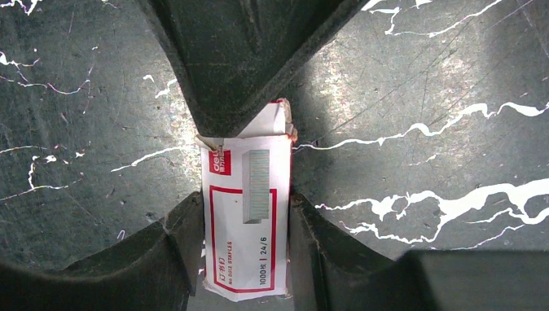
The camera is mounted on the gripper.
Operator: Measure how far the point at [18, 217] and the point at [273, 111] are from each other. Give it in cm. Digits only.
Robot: 13.1
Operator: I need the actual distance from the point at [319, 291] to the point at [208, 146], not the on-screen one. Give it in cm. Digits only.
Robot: 7.2
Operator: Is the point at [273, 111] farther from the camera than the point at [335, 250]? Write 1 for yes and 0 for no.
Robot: 1
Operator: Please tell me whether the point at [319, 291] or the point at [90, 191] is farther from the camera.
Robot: point at [90, 191]
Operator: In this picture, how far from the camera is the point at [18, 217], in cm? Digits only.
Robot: 15.8
